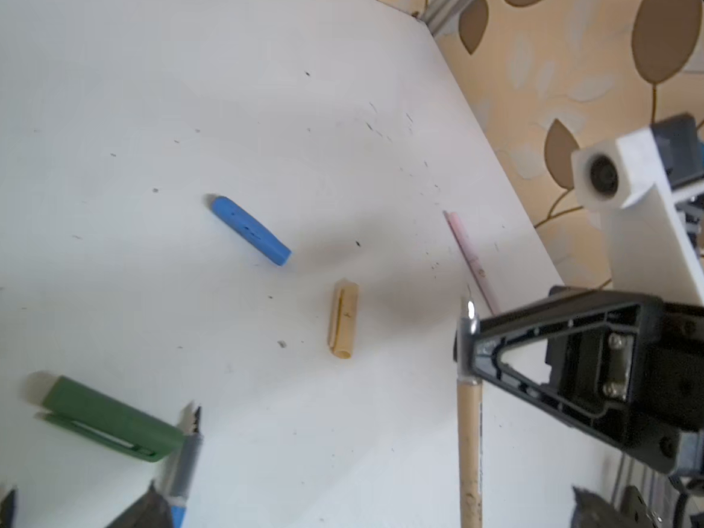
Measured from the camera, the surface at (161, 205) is 0.25 m away.
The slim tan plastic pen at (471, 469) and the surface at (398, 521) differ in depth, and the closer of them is the slim tan plastic pen at (471, 469).
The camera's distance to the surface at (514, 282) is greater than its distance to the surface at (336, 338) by 0.24 m.
